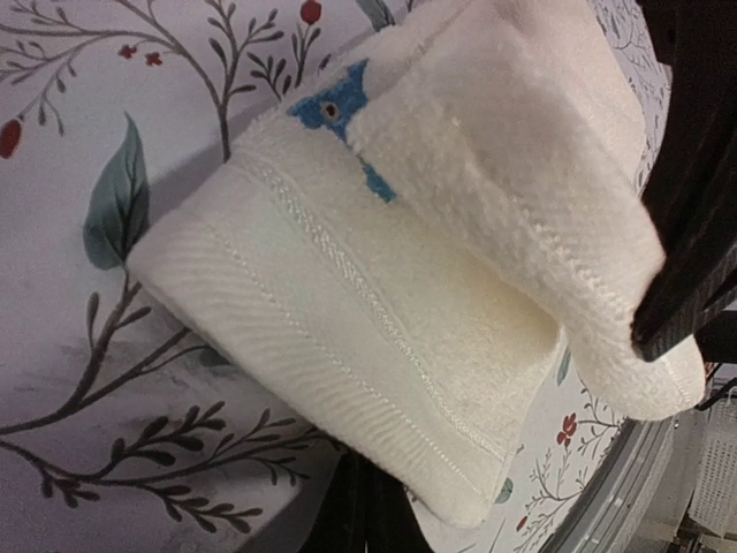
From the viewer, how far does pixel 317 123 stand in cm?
8.6

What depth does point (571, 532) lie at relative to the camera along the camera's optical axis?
0.621ft

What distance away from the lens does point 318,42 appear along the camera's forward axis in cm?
9.4

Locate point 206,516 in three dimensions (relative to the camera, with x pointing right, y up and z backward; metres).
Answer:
(-0.037, -0.057, -0.074)

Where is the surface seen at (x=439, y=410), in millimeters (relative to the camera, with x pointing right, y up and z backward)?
(21, -39, -105)

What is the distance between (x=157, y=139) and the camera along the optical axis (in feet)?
0.237

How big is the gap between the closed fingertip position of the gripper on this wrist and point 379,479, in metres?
0.017

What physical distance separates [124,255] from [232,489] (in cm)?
5.7

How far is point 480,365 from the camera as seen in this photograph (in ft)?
0.372

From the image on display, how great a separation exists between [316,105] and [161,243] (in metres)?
0.048

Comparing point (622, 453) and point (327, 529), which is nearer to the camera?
point (327, 529)

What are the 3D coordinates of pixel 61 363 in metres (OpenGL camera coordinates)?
(-0.060, -0.018, -0.060)

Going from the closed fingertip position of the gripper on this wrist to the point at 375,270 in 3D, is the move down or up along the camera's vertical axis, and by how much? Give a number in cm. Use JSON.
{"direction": "up", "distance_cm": 5.2}

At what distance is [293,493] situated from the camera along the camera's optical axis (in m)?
0.086

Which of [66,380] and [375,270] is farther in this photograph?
[375,270]

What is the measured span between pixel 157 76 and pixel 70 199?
0.033m

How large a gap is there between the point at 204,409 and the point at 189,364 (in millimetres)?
11

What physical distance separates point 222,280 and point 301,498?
0.197 ft

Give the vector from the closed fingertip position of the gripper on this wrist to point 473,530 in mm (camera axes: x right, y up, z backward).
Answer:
(41, -47, -30)

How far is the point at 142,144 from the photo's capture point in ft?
0.232

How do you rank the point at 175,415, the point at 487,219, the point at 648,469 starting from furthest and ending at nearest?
1. the point at 648,469
2. the point at 175,415
3. the point at 487,219

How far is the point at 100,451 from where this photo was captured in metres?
0.063

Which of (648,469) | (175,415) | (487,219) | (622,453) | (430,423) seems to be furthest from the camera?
(648,469)

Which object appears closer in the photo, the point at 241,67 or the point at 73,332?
the point at 73,332

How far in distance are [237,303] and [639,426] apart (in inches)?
12.53

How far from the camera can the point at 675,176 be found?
2.02 inches

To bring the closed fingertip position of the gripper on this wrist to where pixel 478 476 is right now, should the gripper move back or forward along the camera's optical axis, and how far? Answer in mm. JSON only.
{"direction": "forward", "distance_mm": 24}
